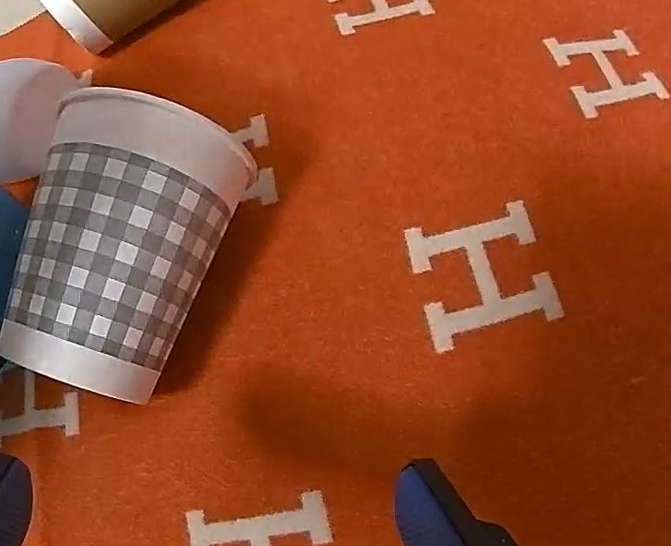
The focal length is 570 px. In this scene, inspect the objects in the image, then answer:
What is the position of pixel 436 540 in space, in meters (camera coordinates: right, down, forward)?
(0.021, 0.050, 0.099)

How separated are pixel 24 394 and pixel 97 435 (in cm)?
4.2

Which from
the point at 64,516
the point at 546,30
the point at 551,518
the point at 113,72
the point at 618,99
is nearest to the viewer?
the point at 551,518

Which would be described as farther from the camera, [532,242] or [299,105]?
[299,105]

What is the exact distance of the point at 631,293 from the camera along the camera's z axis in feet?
0.598

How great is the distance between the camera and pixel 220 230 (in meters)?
0.189

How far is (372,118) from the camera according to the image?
230mm

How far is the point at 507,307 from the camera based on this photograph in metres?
0.188

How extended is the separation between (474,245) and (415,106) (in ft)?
0.222

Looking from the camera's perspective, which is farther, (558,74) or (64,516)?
(558,74)

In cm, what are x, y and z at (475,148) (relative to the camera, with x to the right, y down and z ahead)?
(5.7, -4.9, 21.6)

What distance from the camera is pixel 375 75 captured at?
0.787ft

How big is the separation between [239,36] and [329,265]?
0.139 meters

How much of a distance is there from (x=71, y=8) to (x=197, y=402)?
0.204 metres

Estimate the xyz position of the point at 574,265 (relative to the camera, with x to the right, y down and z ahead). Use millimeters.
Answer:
(86, -4, 190)

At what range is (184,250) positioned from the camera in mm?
173

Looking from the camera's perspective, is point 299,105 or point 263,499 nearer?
point 263,499

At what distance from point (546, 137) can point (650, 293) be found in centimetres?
7.3

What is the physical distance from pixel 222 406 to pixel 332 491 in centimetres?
4.8

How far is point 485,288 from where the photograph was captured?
0.192m

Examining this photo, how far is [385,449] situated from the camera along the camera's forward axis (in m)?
0.174

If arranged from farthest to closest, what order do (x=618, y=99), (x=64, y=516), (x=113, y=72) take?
(x=113, y=72)
(x=618, y=99)
(x=64, y=516)

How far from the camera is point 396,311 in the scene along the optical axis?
193mm
